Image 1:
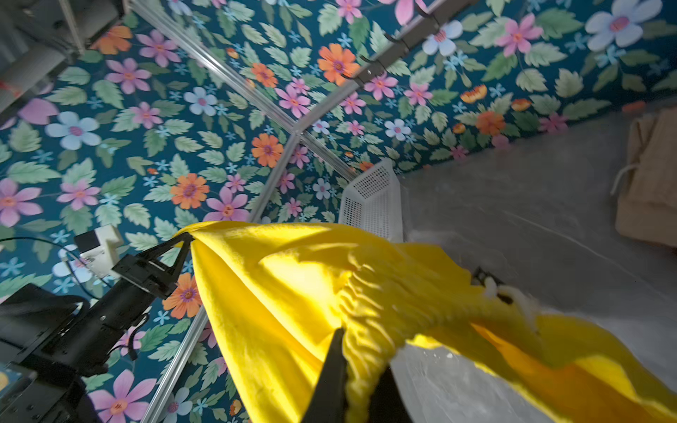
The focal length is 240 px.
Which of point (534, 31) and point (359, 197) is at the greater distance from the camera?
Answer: Point (359, 197).
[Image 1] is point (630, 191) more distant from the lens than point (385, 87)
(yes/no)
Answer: No.
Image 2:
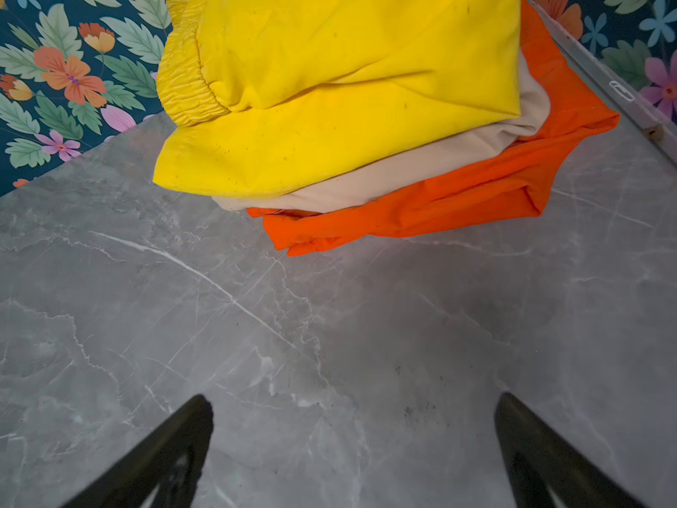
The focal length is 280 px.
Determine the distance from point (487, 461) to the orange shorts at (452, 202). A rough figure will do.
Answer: ~0.14 m.
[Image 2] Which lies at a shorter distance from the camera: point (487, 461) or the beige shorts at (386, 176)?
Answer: Point (487, 461).
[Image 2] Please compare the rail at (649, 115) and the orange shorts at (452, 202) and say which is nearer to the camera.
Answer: The orange shorts.
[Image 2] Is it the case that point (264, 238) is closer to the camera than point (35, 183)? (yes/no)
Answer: Yes.
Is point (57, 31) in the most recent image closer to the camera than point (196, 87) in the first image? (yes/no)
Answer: Yes.
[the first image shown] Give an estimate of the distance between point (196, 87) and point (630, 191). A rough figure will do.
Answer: ~1.08 m.
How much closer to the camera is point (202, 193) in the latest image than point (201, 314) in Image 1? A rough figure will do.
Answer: 0.45 m.
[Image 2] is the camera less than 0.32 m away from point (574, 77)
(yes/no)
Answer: Yes.
